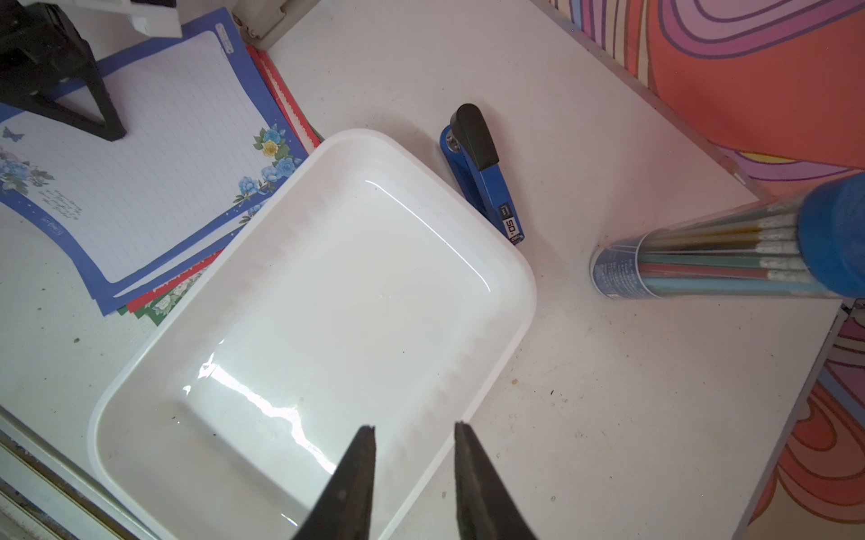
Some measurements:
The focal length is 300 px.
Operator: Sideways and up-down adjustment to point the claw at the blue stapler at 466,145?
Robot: 1.9 inches right, 2.2 inches up
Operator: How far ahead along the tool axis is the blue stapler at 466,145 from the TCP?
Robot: 10.7 inches
